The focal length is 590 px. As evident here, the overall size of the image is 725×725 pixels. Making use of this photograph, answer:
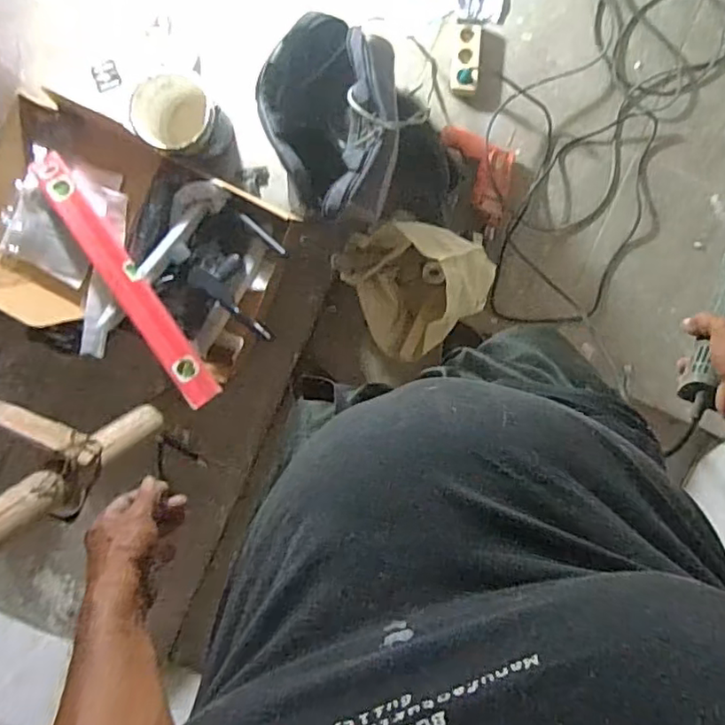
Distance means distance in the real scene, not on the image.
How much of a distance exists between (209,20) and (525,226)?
2.659 feet

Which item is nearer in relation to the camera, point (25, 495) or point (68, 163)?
point (25, 495)

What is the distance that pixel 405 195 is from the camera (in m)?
1.15

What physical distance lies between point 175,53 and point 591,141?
3.048ft

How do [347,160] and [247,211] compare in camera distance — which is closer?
[347,160]

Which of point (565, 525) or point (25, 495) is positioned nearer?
point (565, 525)

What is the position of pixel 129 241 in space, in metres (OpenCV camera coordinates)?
(-0.462, -0.250, 1.208)

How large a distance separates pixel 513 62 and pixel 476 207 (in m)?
0.33

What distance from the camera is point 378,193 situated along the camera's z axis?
106.1 centimetres

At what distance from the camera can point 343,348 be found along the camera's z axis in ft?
4.57

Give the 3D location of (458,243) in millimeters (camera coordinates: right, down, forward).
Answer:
(195, -243, 1147)

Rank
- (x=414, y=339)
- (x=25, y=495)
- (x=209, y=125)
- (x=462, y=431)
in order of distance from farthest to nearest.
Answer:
(x=414, y=339) → (x=209, y=125) → (x=25, y=495) → (x=462, y=431)

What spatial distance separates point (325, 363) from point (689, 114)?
1.00m

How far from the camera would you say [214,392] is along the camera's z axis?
1.18 m

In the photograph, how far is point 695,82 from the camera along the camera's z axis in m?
1.16

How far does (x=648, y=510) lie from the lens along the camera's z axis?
0.33 m

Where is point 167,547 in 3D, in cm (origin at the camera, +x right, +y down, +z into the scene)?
(-21.8, 20.4, 73.2)

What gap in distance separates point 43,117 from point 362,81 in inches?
26.78

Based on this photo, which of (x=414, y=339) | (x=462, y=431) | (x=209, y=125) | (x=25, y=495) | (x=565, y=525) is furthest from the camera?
(x=414, y=339)

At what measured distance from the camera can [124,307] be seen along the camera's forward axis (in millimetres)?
1205

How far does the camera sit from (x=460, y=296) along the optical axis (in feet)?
3.65

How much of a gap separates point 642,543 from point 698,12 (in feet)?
4.39

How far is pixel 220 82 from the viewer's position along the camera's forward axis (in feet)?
4.13
